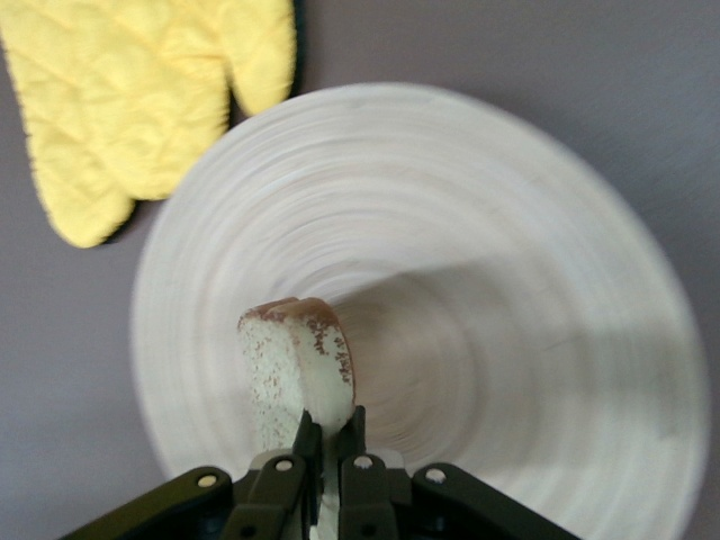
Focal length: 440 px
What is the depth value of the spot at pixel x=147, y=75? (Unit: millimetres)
~274 millimetres.
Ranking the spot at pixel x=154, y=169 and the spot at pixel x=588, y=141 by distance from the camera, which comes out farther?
The spot at pixel x=154, y=169.
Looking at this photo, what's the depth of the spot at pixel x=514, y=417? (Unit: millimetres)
~222 millimetres.
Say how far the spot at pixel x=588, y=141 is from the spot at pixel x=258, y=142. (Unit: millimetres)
~165 millimetres.
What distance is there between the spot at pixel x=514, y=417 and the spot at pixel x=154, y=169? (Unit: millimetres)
~263 millimetres.
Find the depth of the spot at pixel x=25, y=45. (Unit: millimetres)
~324 millimetres.
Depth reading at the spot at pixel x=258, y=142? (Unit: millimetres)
~230 millimetres.
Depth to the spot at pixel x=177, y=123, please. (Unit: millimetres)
~272 millimetres.
